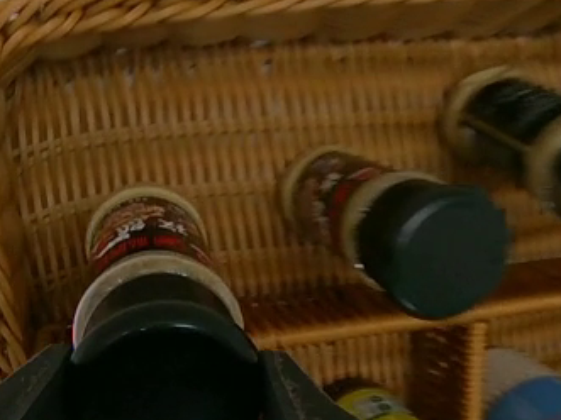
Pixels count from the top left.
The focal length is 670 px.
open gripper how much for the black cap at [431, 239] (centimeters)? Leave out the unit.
4.2
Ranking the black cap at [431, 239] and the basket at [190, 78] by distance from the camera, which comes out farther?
basket
